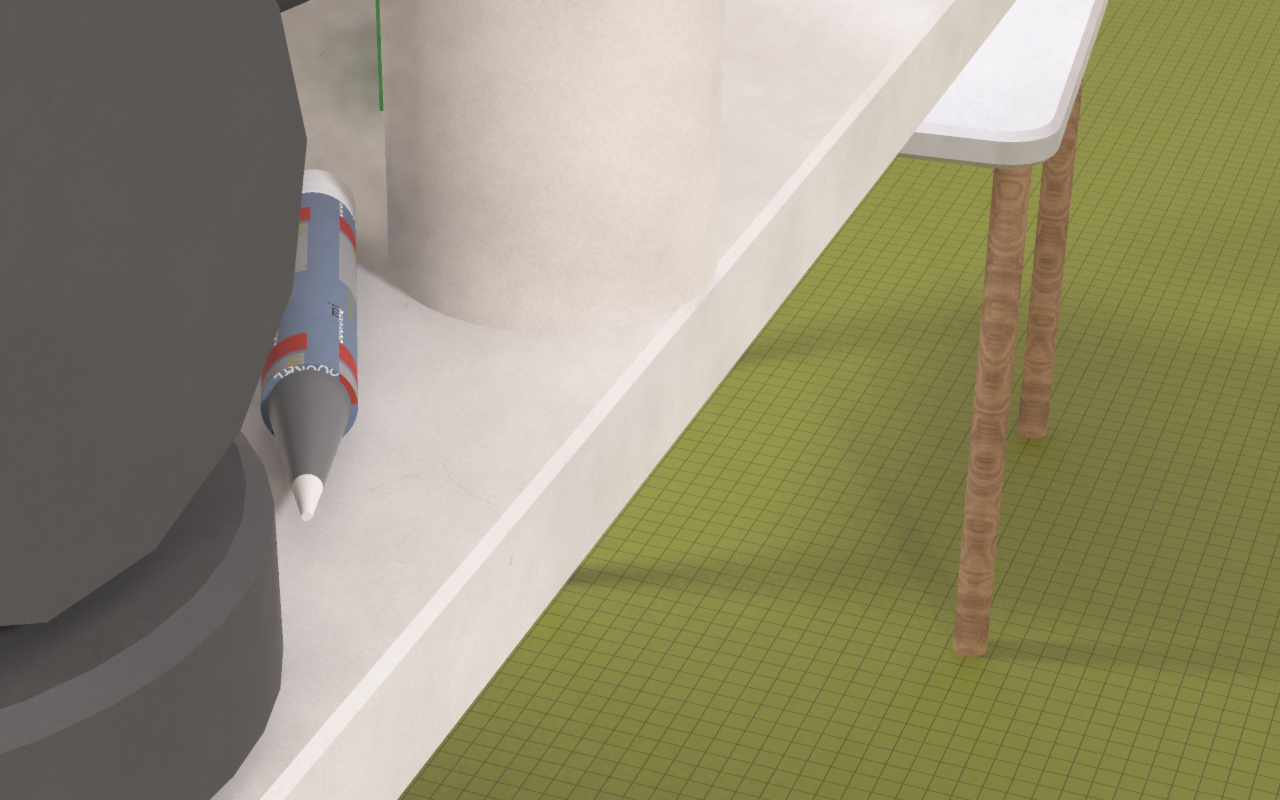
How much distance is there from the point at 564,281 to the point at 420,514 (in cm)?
7.7

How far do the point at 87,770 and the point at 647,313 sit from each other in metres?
0.201

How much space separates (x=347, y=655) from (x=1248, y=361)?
2.228m

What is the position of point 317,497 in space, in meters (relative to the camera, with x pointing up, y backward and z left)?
(-0.017, -0.439, 0.056)

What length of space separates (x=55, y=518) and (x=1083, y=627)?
1835 millimetres

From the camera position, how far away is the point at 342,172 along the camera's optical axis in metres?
0.586

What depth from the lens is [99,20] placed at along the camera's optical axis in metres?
0.325

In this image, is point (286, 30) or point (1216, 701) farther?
point (1216, 701)

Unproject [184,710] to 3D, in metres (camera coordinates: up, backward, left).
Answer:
(-0.044, -0.361, 0.065)

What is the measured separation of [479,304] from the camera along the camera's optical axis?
20.33 inches

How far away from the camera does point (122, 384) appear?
0.349 m

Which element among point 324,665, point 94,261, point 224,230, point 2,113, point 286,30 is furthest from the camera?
point 286,30

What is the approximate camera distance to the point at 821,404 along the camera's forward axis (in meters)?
2.450

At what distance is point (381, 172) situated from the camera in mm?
587

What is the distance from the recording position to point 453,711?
44.3 cm

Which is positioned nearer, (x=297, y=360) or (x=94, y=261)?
(x=94, y=261)

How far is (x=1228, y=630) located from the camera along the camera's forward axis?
2113 millimetres
